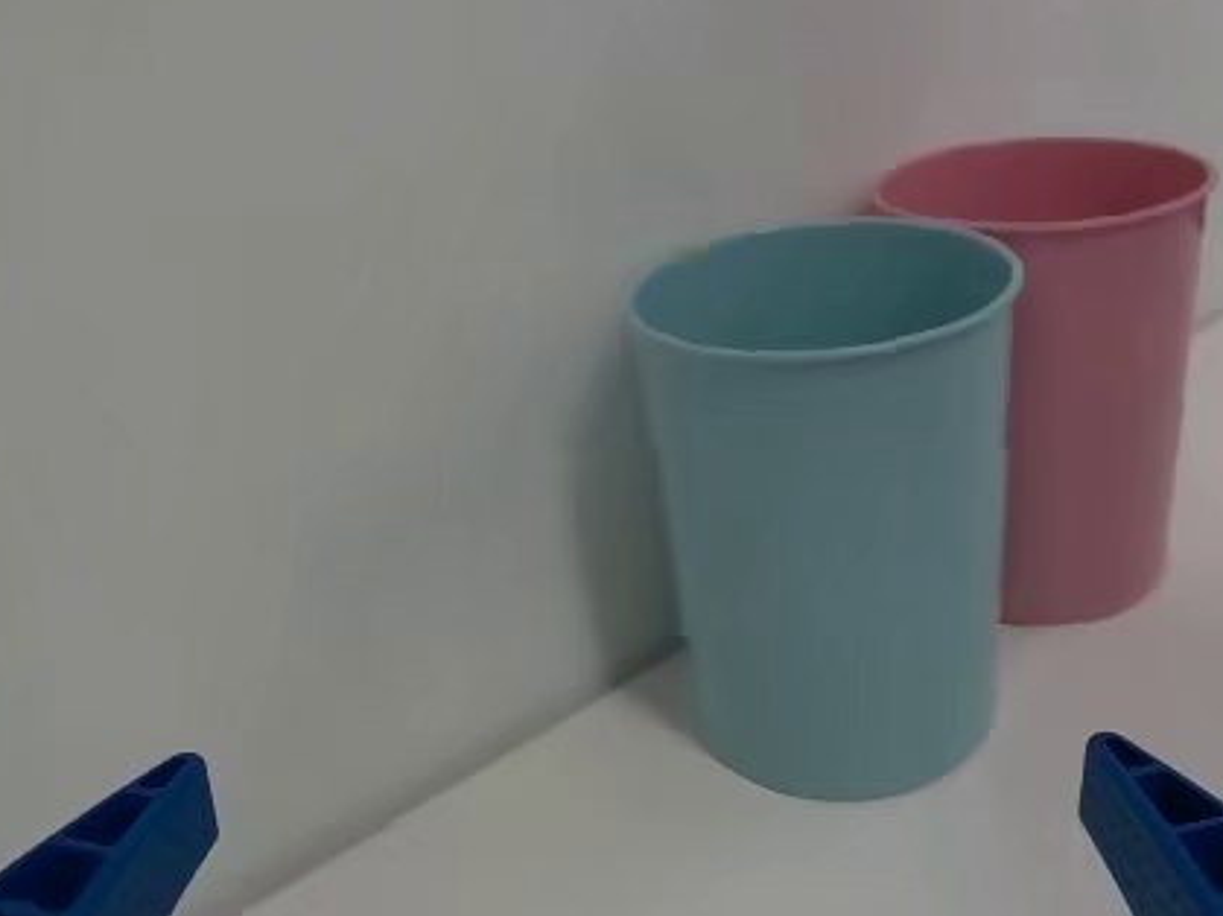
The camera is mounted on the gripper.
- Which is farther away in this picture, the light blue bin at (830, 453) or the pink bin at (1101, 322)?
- That's the pink bin.
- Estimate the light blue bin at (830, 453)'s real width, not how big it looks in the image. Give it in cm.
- Probably around 14.6 cm.
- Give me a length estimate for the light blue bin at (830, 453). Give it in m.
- I'd guess 0.267 m.
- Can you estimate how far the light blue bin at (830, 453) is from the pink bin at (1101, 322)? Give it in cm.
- Best guess: 18.6 cm.
